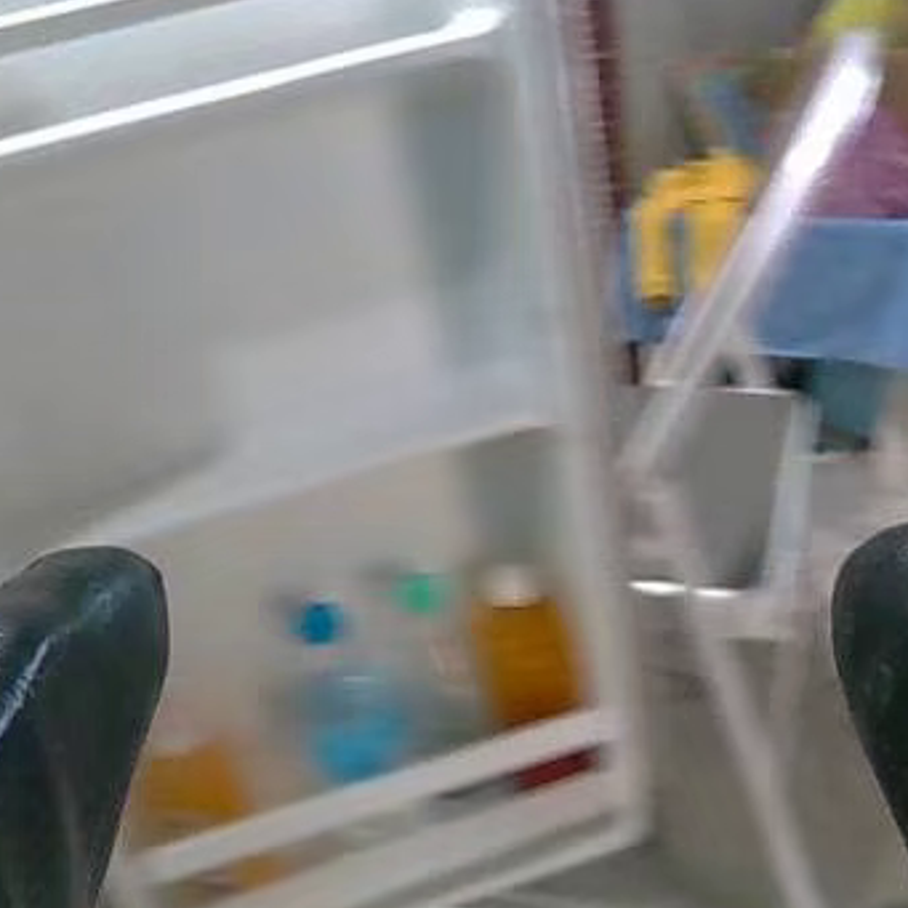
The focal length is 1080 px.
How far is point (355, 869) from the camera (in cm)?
70.7
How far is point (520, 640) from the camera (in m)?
0.696
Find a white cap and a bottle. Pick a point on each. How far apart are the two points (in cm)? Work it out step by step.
White cap: at (509, 581), depth ~ 68.7 cm
Bottle: at (355, 728), depth ~ 68.3 cm
Difference in the image plane ~ 13.5 cm
Depth difference = 68.7 - 68.3 = 0.4 cm
Total distance = sqrt(difference in the image plane**2 + depth difference**2) = sqrt(13.5**2 + 0.4**2) = 13.5 cm
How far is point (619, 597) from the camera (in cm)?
68.2
